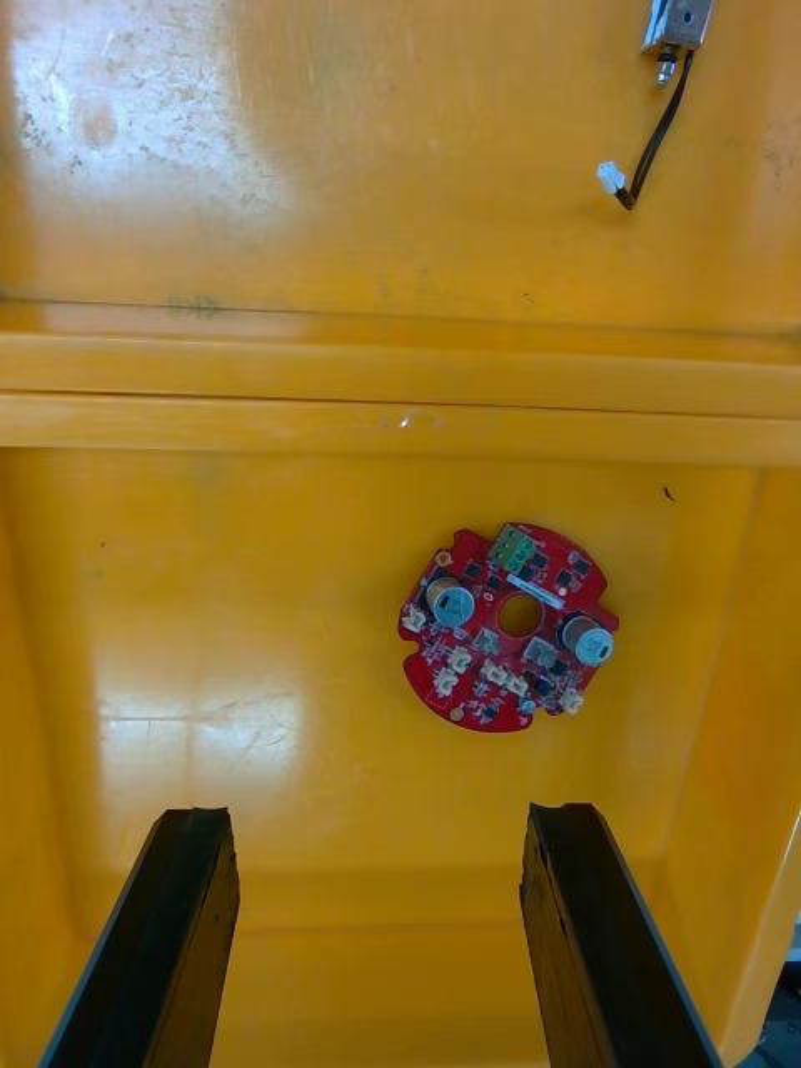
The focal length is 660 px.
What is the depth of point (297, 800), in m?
0.309
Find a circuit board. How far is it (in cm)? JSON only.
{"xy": [463, 661], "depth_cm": 26.8}
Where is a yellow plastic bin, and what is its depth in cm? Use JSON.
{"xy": [259, 317], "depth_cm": 23.1}
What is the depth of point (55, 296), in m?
0.225
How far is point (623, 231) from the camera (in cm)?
23.2
